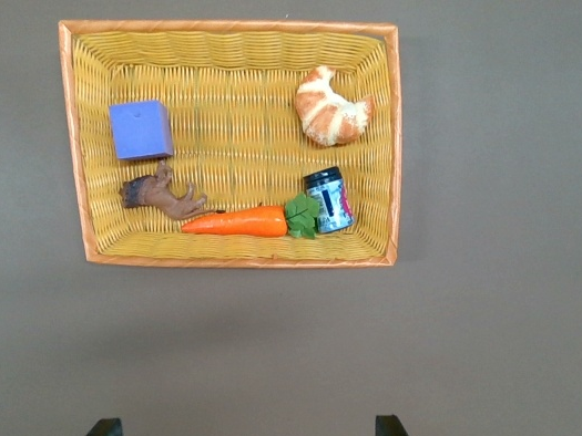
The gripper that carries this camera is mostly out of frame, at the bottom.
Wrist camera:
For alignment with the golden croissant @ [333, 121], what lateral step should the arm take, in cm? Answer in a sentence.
The side offset from the fingertips to the golden croissant @ [333, 121] works out to 8.0 centimetres to the right.

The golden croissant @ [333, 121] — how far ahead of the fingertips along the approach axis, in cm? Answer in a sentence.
The fingertips would draw level with the golden croissant @ [333, 121] after a forward move of 38.3 centimetres.

